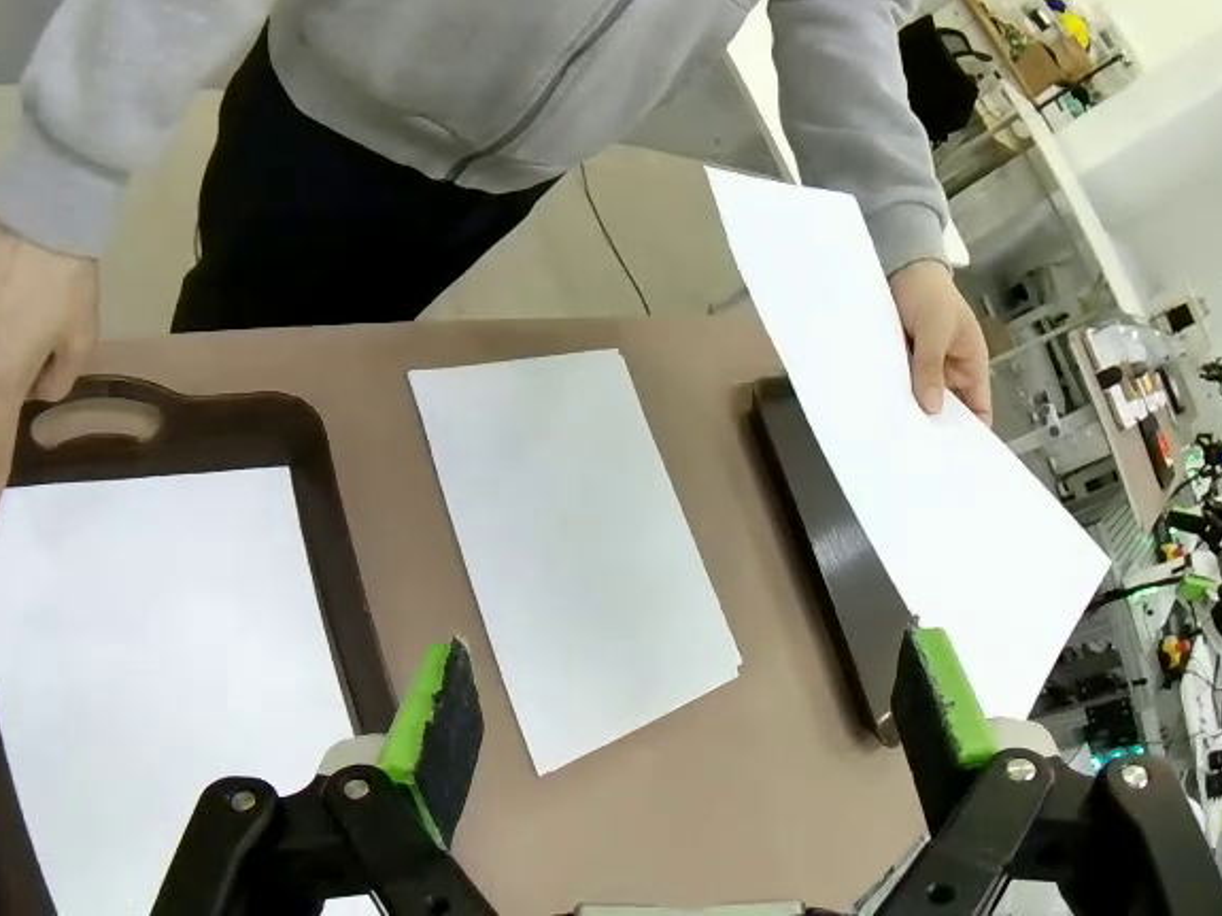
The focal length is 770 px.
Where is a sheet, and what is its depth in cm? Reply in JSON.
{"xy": [600, 608], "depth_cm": 55.8}
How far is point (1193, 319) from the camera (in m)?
3.57
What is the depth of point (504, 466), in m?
0.55
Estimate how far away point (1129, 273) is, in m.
4.07
